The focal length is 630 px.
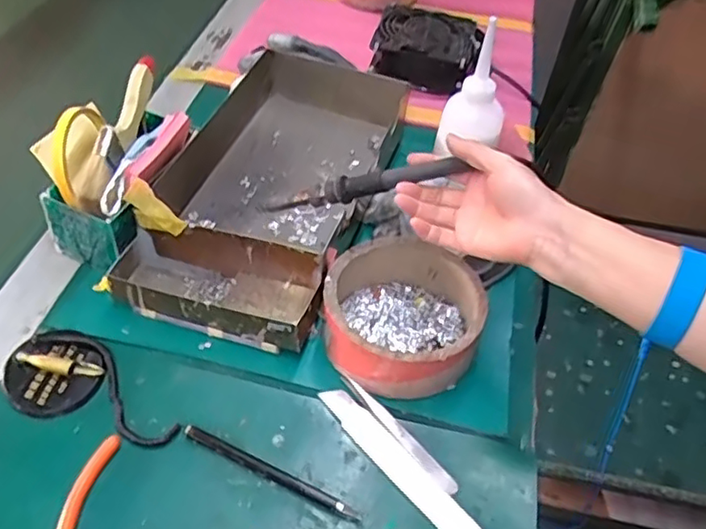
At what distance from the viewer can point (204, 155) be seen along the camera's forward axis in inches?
23.49

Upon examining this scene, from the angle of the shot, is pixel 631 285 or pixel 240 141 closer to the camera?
pixel 631 285

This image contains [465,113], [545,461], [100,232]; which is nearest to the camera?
[100,232]

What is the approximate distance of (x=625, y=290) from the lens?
1.309 feet

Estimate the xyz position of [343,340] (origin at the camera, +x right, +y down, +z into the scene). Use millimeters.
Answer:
(-7, 56, 461)

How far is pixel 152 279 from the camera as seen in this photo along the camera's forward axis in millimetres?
523

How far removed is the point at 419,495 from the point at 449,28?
565mm

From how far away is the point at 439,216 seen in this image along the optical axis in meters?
0.475

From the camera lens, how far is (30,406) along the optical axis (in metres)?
0.445

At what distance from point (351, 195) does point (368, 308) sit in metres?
0.095

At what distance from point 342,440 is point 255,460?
64 mm

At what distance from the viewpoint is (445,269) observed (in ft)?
1.686

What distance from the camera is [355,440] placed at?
451mm

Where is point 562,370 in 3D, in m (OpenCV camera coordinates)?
(0.390, 0.197, 1.163)

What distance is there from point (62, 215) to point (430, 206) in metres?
0.295

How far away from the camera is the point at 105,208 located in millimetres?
485

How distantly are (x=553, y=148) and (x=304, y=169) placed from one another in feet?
2.330

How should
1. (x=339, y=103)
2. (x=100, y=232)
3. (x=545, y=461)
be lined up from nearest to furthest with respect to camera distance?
(x=100, y=232) → (x=339, y=103) → (x=545, y=461)

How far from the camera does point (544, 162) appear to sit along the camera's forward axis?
3.967 ft

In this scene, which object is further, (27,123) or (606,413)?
(606,413)

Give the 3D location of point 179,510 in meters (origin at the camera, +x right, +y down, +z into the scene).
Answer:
(-0.114, 0.161, 0.410)

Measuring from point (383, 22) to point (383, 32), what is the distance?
16 mm

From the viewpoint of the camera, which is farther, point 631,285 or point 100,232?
point 100,232
